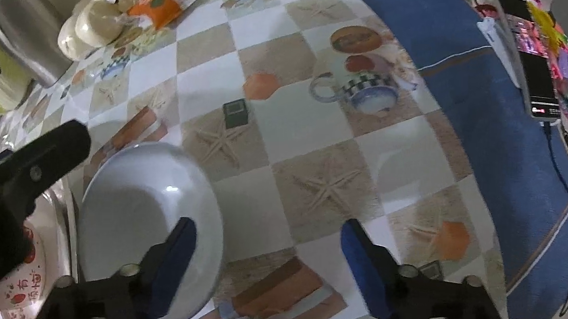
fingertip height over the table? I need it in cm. 3.6 centimetres
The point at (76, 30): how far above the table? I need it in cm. 5.4 centimetres
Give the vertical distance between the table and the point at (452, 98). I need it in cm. 0.0 centimetres
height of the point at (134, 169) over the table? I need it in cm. 4.3 centimetres
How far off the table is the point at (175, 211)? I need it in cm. 1.7 centimetres
